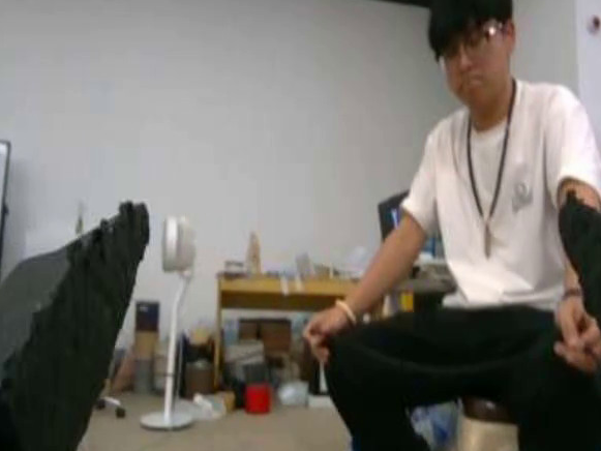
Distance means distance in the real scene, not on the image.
Operator: For the log: distance between the spot at pixel (82,101) and the spot at pixel (288,206)? Roughly is fine. Spell it out.
Robot: two hundred seventeen centimetres
Operator: Between the spot at pixel (218,35) and the spot at pixel (532,48), which is at greater depth?
Robot: the spot at pixel (218,35)
Operator: Checking: how far is the spot at pixel (218,35) from the spot at pixel (320,246)? Roughly is fine. Spell it out.
Robot: one hundred ninety-eight centimetres
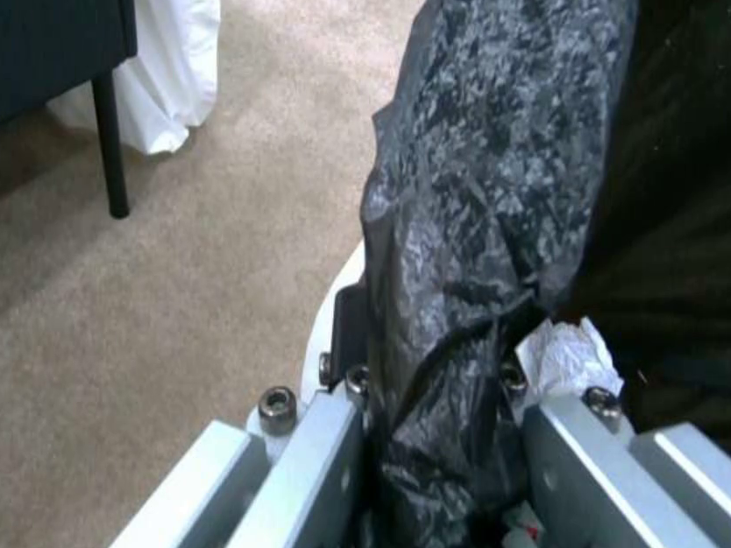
Operator: For the log: distance between the spot at pixel (46,54) and the spot at pixel (164,412)? Roughly is fine. Spell it out.
Robot: thirty centimetres
Operator: Between the spot at pixel (259,181) and the spot at pixel (138,368), which is at greater depth?
Robot: the spot at pixel (259,181)
Operator: Checking: how far is the spot at pixel (138,368) from the spot at pixel (259,181)? Roughly is fine. Spell it out.
Robot: thirty-two centimetres
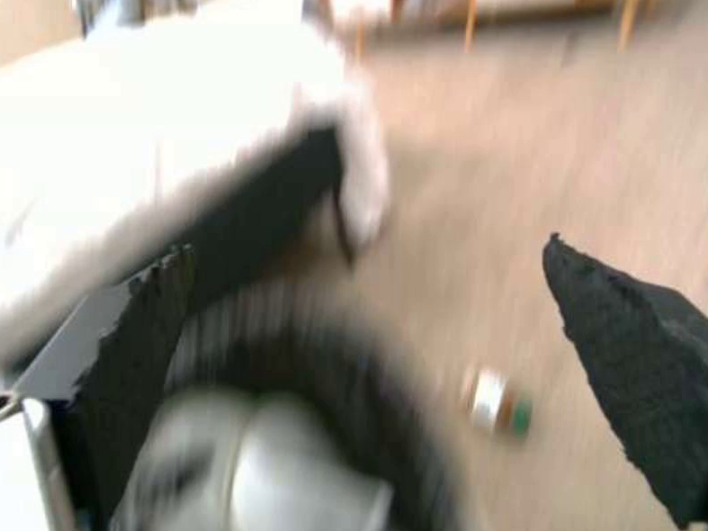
Operator: For the log: distance between the spot at pixel (312,127) and the spot at pixel (537,148)? Roughly is fine. Spell it out.
Robot: eighty-two centimetres
Operator: Between the spot at pixel (587,31) and the spot at pixel (312,127), which is at greater depth?
Robot: the spot at pixel (587,31)
Operator: Checking: how far is the spot at pixel (362,247) from the spot at pixel (587,31)? Roughly is fine. Spell it out.
Robot: one hundred forty-eight centimetres
